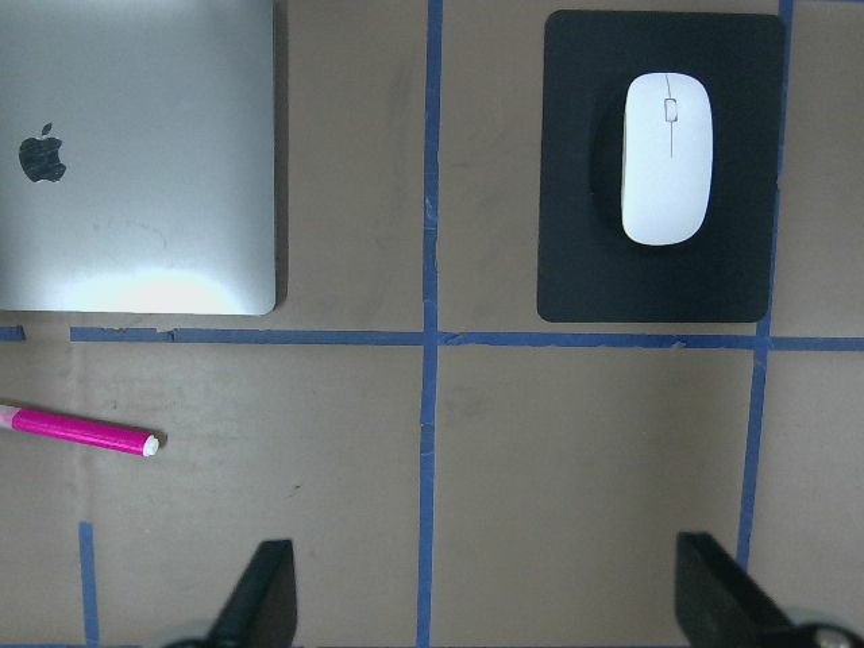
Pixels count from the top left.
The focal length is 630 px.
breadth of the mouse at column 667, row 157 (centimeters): 5.8
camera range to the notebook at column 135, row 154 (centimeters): 41.4
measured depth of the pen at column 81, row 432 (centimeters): 43.6
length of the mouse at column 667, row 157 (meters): 0.110
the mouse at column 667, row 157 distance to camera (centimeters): 40.2
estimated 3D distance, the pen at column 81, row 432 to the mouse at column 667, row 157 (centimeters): 43.6
